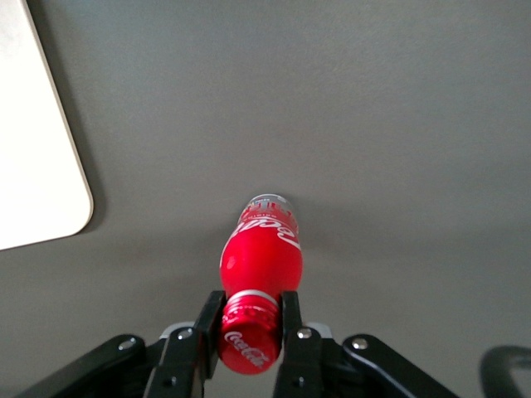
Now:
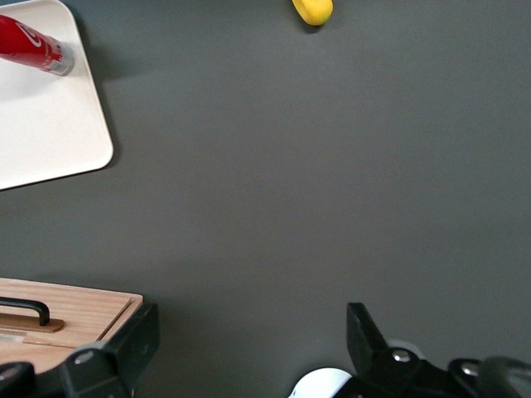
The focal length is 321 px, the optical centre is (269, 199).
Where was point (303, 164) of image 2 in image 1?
[426, 224]
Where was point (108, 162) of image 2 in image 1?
[87, 222]
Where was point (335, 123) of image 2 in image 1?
[492, 150]
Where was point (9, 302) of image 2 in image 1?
out of view
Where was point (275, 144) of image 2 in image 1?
[378, 190]
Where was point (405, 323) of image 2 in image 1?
out of view
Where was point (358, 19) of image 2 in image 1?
out of view
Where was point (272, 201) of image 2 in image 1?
[367, 286]
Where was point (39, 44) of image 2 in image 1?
out of view
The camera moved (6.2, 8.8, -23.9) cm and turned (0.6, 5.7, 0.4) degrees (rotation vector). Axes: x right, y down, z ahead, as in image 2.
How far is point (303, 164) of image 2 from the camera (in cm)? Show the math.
In image 1: (426, 224)
Lens distortion: small
Without the rotation = (426, 224) rotated by (-0.6, -5.7, -0.4) degrees = (388, 225)
Shift in x = 388 - 303 = 85 px
Pixels from centre = 388 - 269 = 119 px
Depth = (focal length · move right - pixels from centre · move ahead) / shift = (321 · 6.2 - 119 · (-23.9)) / 85 = (1990.2 - (-2844.1)) / 85 = 4834.3 / 85 = 56.9 cm
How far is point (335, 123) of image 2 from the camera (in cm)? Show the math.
In image 1: (492, 150)
Lens distortion: small
Without the rotation = (492, 150) rotated by (-0.6, -5.7, -0.4) degrees = (447, 155)
Shift in x = 447 - 335 = 112 px
Pixels from centre = 447 - 269 = 178 px
Depth = (focal length · move right - pixels from centre · move ahead) / shift = (321 · 6.2 - 178 · (-23.9)) / 112 = (1990.2 - (-4254.2)) / 112 = 6244.4 / 112 = 55.8 cm
